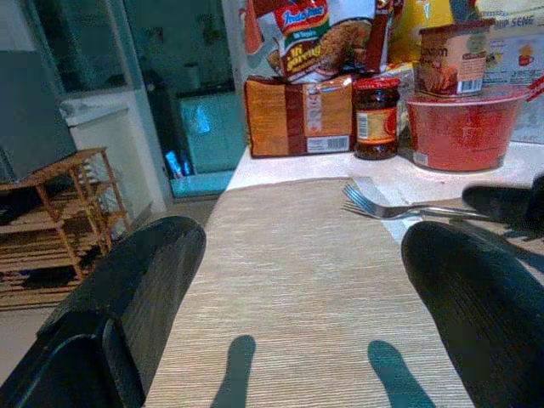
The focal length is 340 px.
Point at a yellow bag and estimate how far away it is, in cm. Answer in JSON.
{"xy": [420, 14], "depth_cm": 45.2}
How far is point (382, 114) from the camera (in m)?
0.443
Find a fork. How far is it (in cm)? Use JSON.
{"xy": [365, 207], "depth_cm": 32.7}
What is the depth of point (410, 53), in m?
0.485
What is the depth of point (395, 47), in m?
0.500
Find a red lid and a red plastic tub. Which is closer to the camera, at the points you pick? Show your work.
Red lid: pixel (372, 82), depth ≈ 44.2 cm
Red plastic tub: pixel (460, 133), depth ≈ 36.8 cm
Depths: 36.8 < 44.2
Answer: red plastic tub
